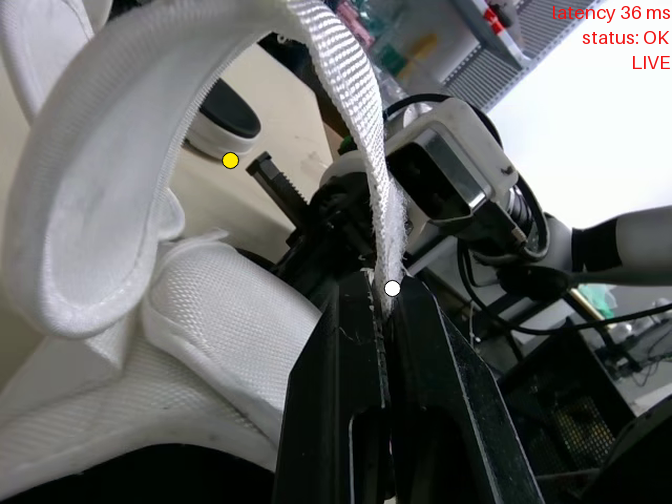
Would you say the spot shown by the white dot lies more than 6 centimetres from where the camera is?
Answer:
yes
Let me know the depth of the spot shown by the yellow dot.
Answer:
31.2 centimetres
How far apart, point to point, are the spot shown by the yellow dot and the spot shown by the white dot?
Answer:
26.3 centimetres
